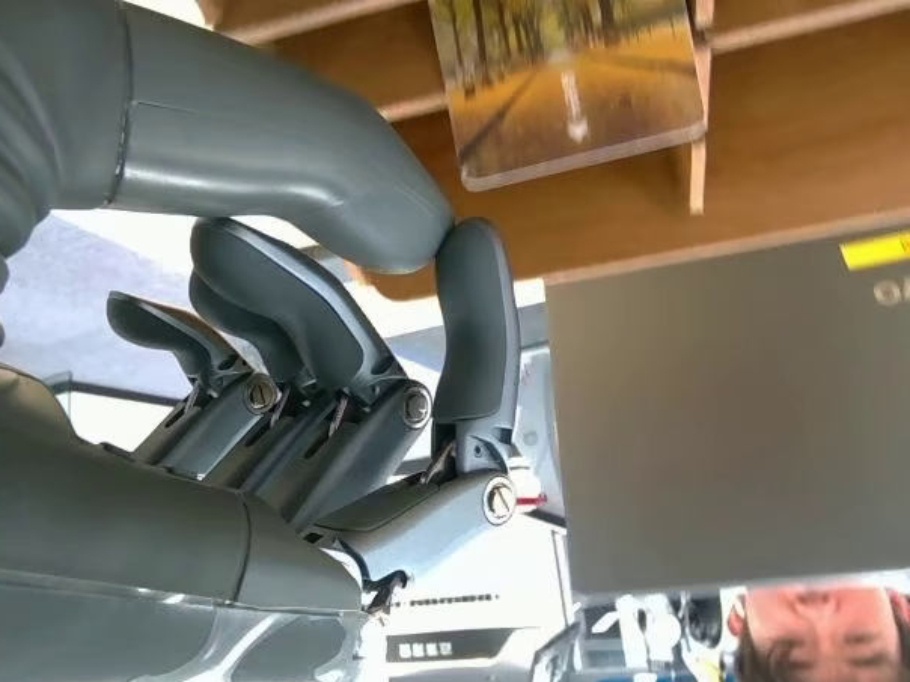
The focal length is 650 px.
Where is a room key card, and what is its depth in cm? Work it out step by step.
Pixel: (565, 74)
Edge pixels: (446, 97), (703, 49)
Apparent span = √((703 - 446)² + (97 - 49)²) = 261 px
Actual span ≈ 6.1 cm
Distance = focal length × actual span / apparent span = 650 × 6.1 / 261 = 15.2 cm
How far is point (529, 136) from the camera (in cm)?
16.0
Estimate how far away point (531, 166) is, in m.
0.161
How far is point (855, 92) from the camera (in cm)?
18.8
